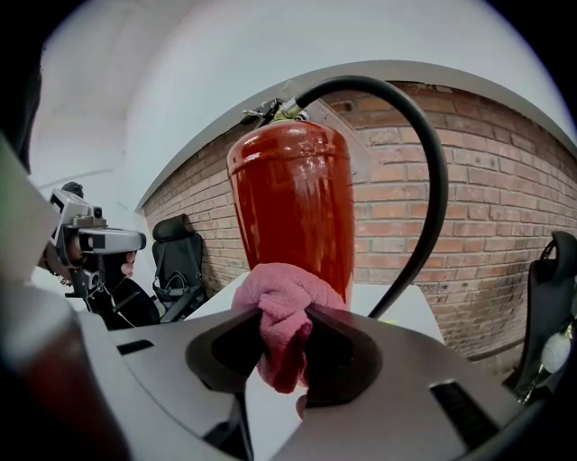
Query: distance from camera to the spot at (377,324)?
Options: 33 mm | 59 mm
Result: 59 mm
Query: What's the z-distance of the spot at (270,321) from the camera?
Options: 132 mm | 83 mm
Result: 83 mm
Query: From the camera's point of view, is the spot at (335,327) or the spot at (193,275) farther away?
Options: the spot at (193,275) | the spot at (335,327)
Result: the spot at (193,275)
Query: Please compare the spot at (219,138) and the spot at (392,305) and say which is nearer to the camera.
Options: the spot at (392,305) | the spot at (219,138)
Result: the spot at (392,305)
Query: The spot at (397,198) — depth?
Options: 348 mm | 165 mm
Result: 348 mm
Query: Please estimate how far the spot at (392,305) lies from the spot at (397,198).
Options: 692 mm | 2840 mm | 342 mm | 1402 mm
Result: 342 mm
